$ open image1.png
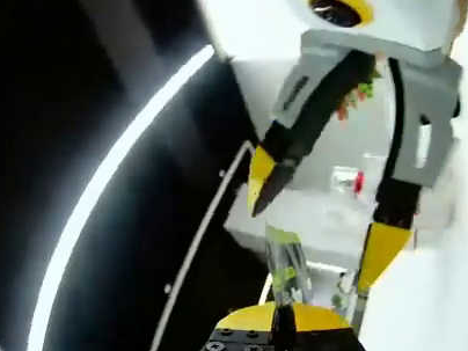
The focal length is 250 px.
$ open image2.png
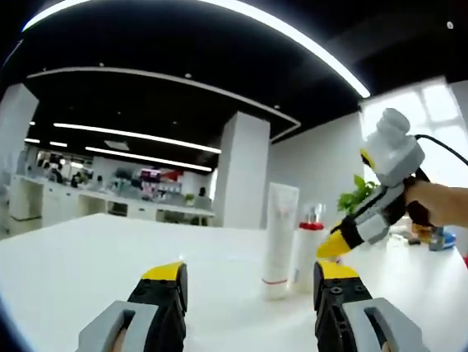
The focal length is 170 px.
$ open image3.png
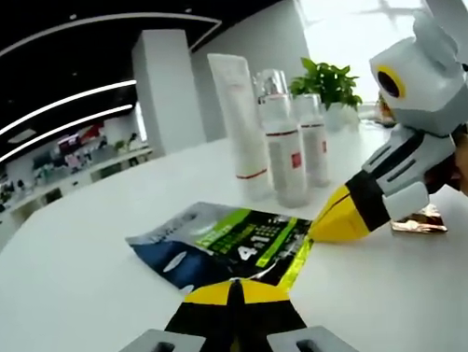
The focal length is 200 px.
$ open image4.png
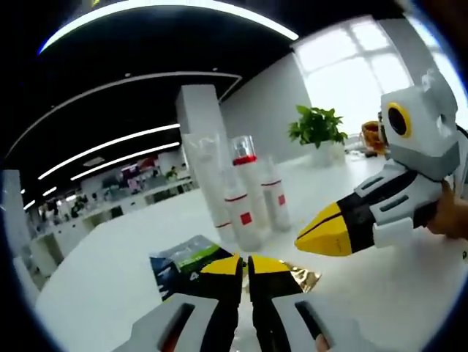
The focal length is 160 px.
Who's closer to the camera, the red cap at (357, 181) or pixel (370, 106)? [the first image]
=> the red cap at (357, 181)
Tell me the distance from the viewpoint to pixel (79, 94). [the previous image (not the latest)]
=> about 3.21 metres
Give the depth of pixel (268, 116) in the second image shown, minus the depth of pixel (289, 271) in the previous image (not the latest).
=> 3.15 metres
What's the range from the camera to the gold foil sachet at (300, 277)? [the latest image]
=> about 0.14 metres
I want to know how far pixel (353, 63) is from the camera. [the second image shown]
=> about 1.55 metres
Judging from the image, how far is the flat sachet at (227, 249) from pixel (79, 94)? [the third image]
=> about 5.05 metres
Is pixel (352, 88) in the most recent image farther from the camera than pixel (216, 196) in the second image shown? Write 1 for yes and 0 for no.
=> 0
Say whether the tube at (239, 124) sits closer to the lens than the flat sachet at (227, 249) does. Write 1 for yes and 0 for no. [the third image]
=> 0
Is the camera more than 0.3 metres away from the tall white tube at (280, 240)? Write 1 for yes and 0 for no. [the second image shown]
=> 0
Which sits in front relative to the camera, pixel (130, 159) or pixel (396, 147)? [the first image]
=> pixel (396, 147)
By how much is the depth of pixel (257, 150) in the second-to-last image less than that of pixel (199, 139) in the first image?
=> 2.70 metres
